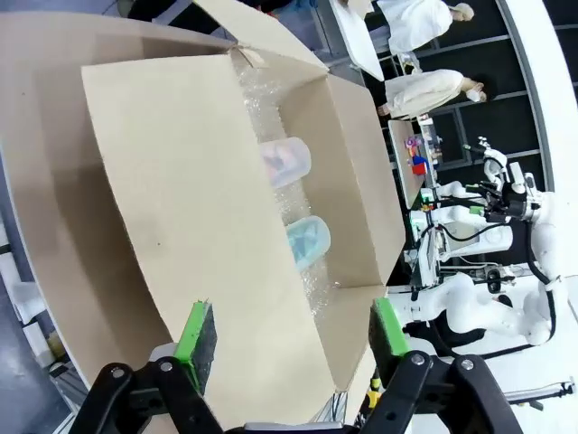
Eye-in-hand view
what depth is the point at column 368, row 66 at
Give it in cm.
128.7 centimetres
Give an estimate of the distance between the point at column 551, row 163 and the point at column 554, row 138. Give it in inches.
14.2 inches
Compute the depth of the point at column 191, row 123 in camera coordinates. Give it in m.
0.223 metres
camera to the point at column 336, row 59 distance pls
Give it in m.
1.289 metres
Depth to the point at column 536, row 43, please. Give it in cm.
300.5 centimetres
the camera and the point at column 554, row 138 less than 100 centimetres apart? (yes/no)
no
